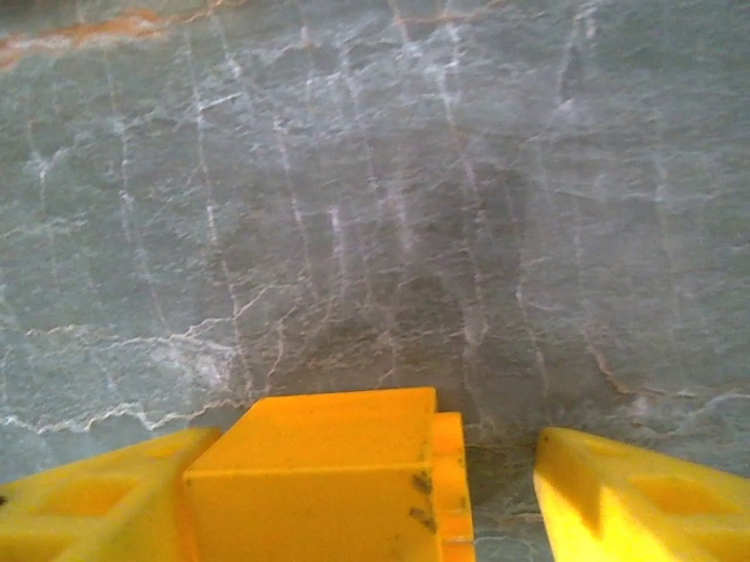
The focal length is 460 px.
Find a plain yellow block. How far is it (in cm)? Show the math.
Pixel: (342, 477)
Endpoints: (184, 475), (464, 475)
Apparent span = 464 − 184 = 280 px
Real span ≈ 4.3 cm
Distance = focal length × real span ÷ apparent span = 460 × 4.3 ÷ 280 = 7.1 cm
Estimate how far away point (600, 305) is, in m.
0.087
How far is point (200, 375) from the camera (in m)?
0.101
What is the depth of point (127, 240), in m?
0.100
